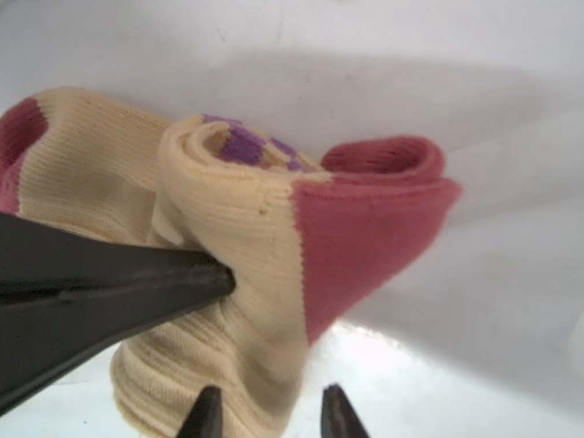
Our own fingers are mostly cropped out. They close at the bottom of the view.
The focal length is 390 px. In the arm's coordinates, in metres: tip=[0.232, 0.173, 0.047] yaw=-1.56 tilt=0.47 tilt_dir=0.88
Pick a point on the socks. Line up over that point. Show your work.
Socks: pixel (238, 195)
Where the gripper would land: (273, 389)
Error right in the image ≈ -0.003 m
Error up in the image ≈ 0.050 m
Image right, in the arm's axes = (cos(yaw), sin(yaw)) = (cos(-1.56), sin(-1.56)) = (0.011, -1.000)
Image up, in the arm's axes = (-sin(yaw), cos(yaw)) = (1.000, 0.011)
Move = error right × image right + error up × image up = -0.003 × (0.011, -1.000) + 0.050 × (1.000, 0.011) = (0.050, 0.004) m
Target = tip + move = (0.232, 0.173) + (0.050, 0.004) = (0.282, 0.177) m
Length of the move = √(0.050² + 0.004²) = 0.050 m
Lined up before the move (within 0.02 m)? 0.050 ≥ 0.02, so no
